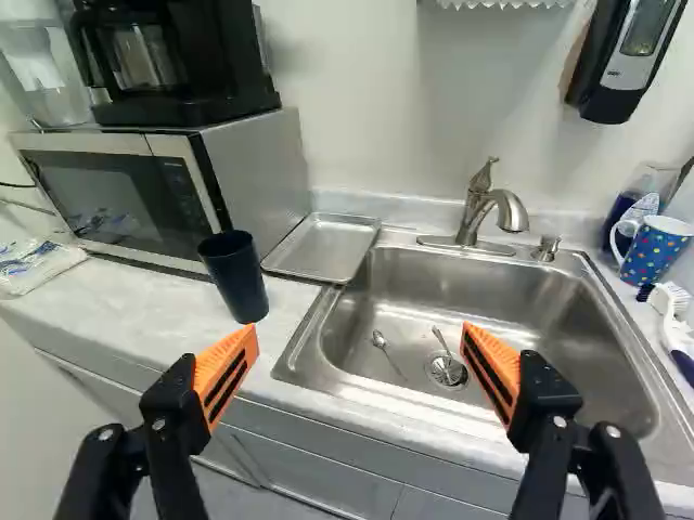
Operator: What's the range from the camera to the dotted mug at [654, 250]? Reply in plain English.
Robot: Depth: 516 mm.
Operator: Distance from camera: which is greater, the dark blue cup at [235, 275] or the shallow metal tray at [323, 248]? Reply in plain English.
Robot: The shallow metal tray, by depth.
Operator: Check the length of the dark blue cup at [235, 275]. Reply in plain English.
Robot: Approximately 180 mm.
